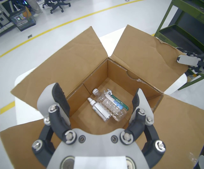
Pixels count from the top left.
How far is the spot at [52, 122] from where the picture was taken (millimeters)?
67mm
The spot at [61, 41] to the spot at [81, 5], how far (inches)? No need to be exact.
61in
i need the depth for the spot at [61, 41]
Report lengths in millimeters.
1564mm
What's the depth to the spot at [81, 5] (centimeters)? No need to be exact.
210cm
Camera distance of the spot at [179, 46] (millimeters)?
725mm
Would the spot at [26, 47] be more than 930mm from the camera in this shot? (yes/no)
yes
